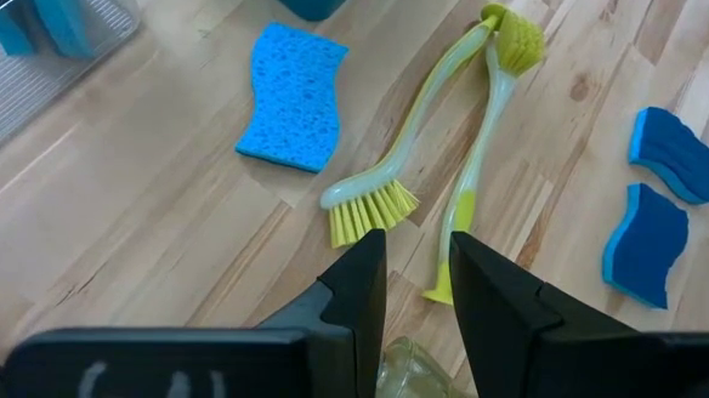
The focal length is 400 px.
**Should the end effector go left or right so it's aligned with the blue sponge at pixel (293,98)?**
left

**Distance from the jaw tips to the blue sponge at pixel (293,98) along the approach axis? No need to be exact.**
about 20cm

